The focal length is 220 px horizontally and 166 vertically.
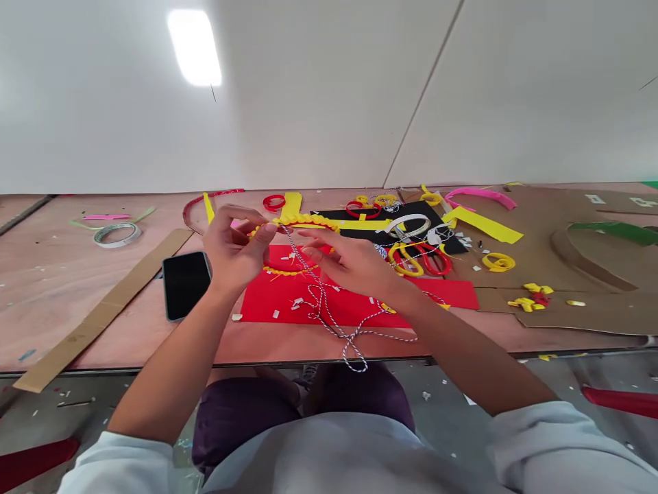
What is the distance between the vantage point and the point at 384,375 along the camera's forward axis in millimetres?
571

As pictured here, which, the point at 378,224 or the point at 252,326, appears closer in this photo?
the point at 252,326

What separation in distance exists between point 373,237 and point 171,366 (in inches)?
18.01

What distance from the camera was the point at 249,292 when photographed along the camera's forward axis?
0.371m

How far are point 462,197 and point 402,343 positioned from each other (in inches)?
23.16

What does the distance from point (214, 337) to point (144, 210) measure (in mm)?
514

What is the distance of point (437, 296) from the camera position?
0.417 meters

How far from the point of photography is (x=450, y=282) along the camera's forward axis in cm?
44.1

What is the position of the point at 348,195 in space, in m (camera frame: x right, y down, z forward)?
(0.053, -0.198, 0.638)

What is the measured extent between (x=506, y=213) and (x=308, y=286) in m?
0.589

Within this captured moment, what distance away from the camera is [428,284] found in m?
0.432

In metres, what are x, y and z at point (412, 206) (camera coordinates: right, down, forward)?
(0.217, -0.141, 0.617)

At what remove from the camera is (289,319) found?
1.131 feet

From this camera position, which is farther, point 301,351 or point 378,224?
point 378,224

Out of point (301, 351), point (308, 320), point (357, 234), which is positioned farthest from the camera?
point (357, 234)

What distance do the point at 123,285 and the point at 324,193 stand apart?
55.2 cm

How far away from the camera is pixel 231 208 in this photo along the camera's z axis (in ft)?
0.694

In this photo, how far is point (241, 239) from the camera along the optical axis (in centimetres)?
25.9

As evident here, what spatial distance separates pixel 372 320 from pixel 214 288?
254 millimetres

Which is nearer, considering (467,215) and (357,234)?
(357,234)

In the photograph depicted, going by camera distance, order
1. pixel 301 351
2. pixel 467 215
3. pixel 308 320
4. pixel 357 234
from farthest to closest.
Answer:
pixel 467 215 → pixel 357 234 → pixel 308 320 → pixel 301 351

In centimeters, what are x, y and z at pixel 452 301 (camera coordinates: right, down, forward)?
(20.9, 12.4, 41.5)

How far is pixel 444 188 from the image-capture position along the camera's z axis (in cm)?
74.6
